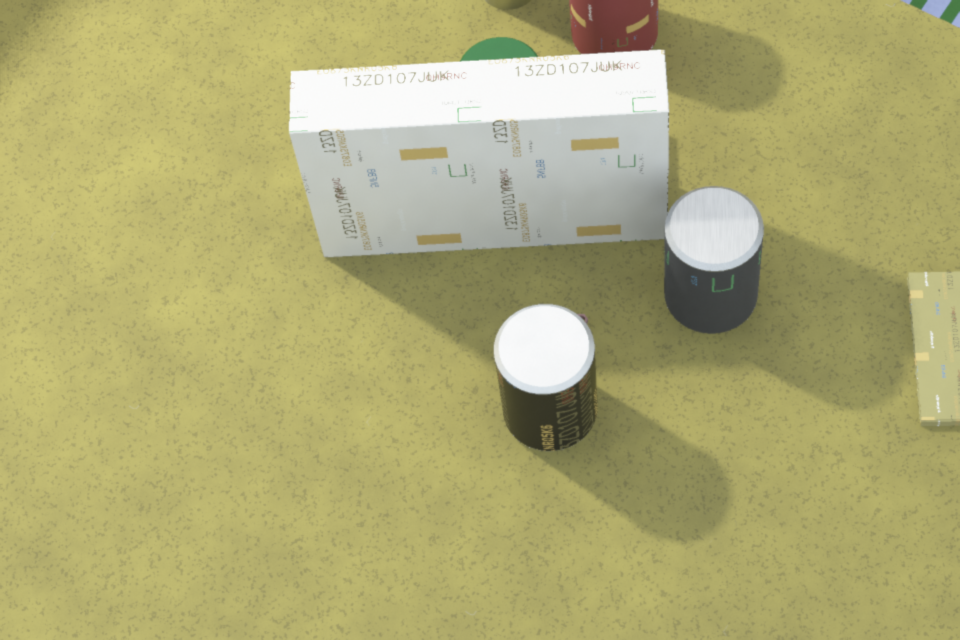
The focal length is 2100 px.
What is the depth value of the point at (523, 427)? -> 1.59 meters.
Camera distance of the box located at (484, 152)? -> 1.58 meters.
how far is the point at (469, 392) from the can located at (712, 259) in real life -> 0.23 meters.
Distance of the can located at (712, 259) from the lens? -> 1.56 meters.
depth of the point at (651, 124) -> 1.55 meters.
